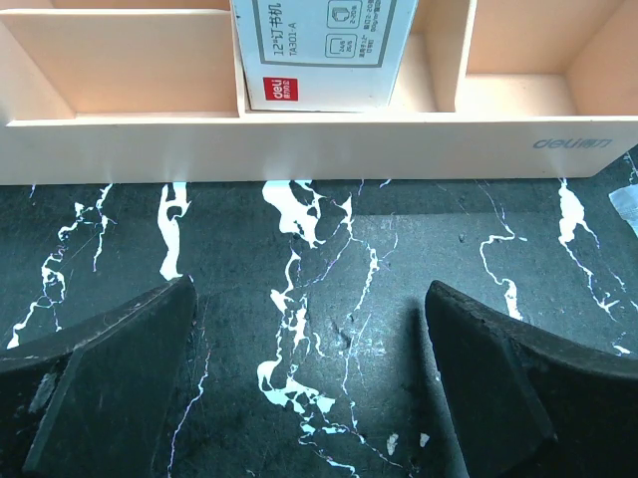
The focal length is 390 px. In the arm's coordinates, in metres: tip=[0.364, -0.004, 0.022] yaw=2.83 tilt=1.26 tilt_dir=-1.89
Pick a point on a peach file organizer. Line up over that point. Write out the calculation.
Peach file organizer: at (299, 144)
Going straight down, the gripper lands at: (306, 298)
Gap right in the picture ≈ -0.004 m
Gap up in the picture ≈ 0.054 m
Picture right, in the arm's axes = (cos(yaw), sin(yaw)) = (cos(2.83), sin(2.83)) = (-0.952, 0.307)
Picture up, in the arm's axes = (-sin(yaw), cos(yaw)) = (-0.307, -0.952)
Move = gap right × picture right + gap up × picture up = -0.004 × (-0.952, 0.307) + 0.054 × (-0.307, -0.952) = (-0.013, -0.053) m
Goal = tip + move = (0.364, -0.004) + (-0.013, -0.053) = (0.351, -0.057) m
Distance to move = √((-0.013)² + (-0.053)²) = 0.055 m
Lined up already (within 0.02 m)? 0.055 ≥ 0.02, so no
